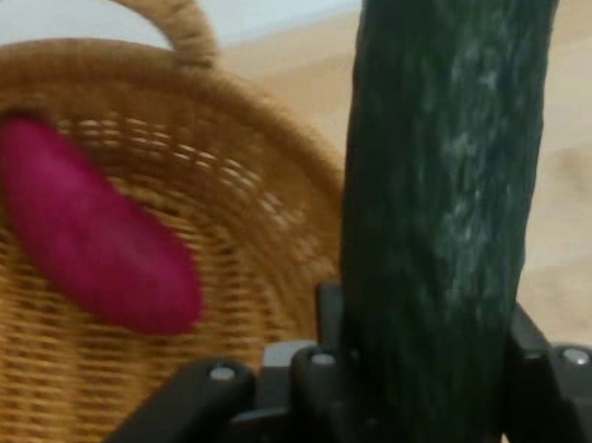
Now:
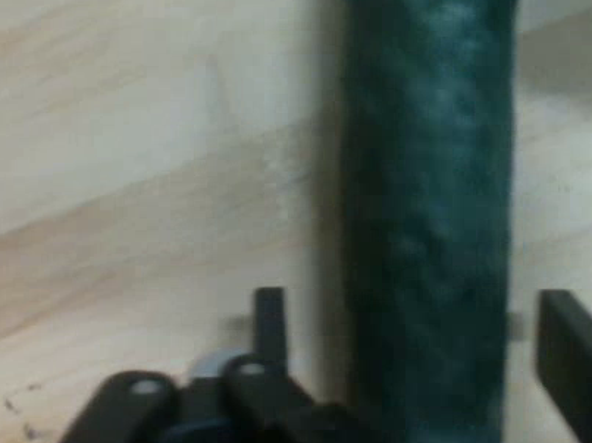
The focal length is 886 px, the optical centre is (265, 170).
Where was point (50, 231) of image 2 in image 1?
hidden
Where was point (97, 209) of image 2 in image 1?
hidden
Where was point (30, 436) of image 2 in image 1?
hidden
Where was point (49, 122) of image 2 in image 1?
hidden
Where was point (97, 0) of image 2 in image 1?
hidden
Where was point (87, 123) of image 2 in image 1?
hidden
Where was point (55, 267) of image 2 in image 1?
hidden
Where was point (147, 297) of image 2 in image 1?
hidden
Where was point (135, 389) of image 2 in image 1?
on the gripper
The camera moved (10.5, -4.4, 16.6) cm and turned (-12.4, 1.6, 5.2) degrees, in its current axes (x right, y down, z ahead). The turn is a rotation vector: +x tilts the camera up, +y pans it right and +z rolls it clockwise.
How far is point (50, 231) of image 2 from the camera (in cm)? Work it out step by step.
Same point in image 1: hidden, so can't triangulate
Depth by eye ≈ 22.1 cm
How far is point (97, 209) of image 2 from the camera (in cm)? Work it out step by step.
Same point in image 1: hidden, so can't triangulate
Depth by eye ≈ 22.1 cm
